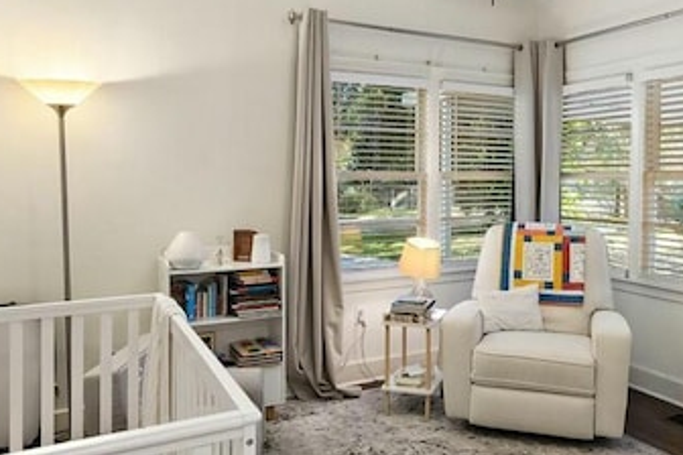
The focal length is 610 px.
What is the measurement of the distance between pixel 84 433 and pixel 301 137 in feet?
5.73

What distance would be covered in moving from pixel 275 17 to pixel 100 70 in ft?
3.20

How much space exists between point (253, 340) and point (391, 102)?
1673 millimetres

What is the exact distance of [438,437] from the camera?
300cm

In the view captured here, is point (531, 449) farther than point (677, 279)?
No

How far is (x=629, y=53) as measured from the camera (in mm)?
3527

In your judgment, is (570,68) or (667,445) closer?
(667,445)

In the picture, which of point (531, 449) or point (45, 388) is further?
point (531, 449)

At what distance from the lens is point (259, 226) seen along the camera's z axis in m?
3.60

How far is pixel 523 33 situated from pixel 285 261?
2364 mm

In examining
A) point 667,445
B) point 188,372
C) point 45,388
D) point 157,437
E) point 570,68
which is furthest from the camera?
point 570,68

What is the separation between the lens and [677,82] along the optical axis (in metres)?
3.24

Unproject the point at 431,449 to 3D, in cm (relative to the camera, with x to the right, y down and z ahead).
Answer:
(43, 101, 287)

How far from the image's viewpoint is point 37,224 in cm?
317

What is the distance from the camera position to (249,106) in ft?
11.6

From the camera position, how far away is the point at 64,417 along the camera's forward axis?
3159mm

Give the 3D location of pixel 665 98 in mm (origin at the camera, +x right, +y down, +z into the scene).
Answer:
(1898, -754, 3329)

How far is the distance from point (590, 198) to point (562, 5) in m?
1.37

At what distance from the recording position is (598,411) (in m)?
2.75

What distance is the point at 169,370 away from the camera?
2.18 metres

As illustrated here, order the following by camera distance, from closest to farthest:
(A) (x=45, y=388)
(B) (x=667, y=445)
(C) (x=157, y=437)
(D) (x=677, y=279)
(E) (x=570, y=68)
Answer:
(C) (x=157, y=437), (A) (x=45, y=388), (B) (x=667, y=445), (D) (x=677, y=279), (E) (x=570, y=68)

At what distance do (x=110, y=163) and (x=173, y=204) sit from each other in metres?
0.36

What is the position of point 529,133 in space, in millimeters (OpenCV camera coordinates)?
(1332, -668, 4158)
